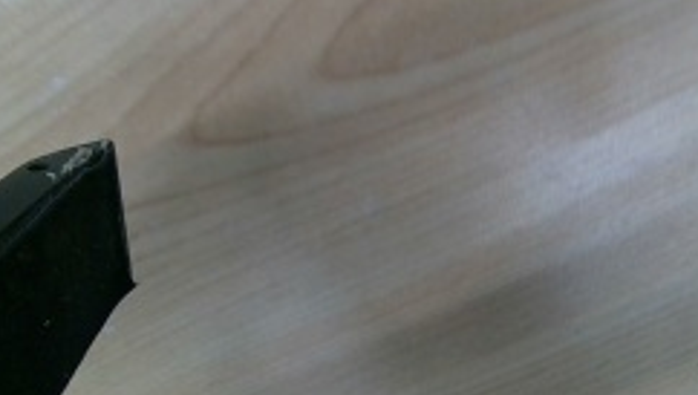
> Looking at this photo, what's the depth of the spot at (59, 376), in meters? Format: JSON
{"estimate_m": 0.079}
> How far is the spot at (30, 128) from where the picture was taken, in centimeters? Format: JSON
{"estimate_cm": 12.1}
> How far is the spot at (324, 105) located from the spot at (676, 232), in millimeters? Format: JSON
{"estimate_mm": 75}
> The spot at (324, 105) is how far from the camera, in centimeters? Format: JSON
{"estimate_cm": 11.7}
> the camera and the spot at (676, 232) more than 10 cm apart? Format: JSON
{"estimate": true}
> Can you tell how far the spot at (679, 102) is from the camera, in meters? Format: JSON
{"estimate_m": 0.114}
